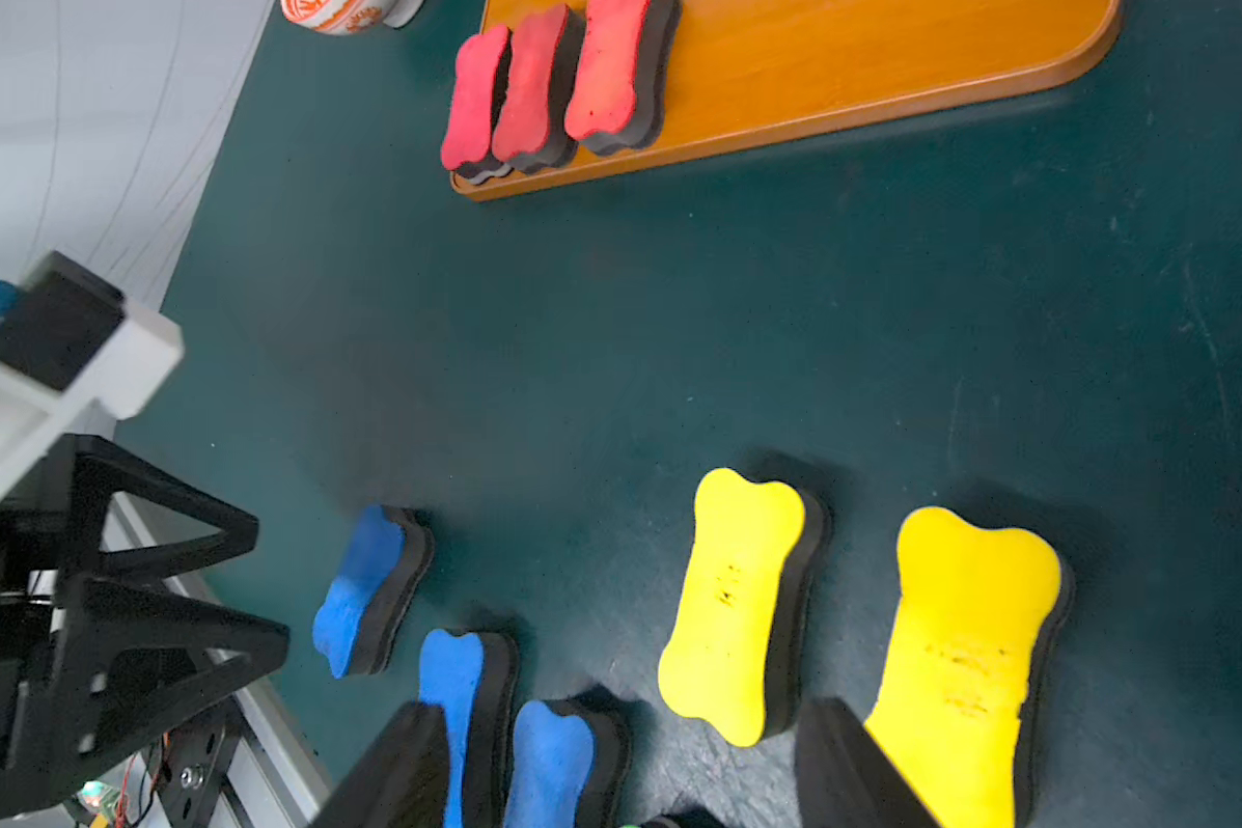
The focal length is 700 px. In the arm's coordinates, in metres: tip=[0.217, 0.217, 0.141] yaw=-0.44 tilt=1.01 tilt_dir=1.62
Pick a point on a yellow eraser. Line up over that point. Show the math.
Yellow eraser: at (964, 670)
Spot straight below the gripper: (883, 716)
Offset right in the image ≈ 0.021 m
Offset up in the image ≈ 0.011 m
Image right, in the arm's axes = (cos(yaw), sin(yaw)) = (cos(-0.44), sin(-0.44)) = (0.905, -0.426)
Image up, in the arm's axes = (-sin(yaw), cos(yaw)) = (0.426, 0.905)
Move = offset right * image right + offset up * image up = 0.021 * (0.905, -0.426) + 0.011 * (0.426, 0.905) = (0.024, 0.001) m
Goal = tip + move = (0.217, 0.217) + (0.024, 0.001) = (0.241, 0.218) m
Distance to move = sqrt(0.024^2 + 0.001^2) = 0.024 m
Lined up to begin with (within 0.02 m)? 0.024 >= 0.02, so no
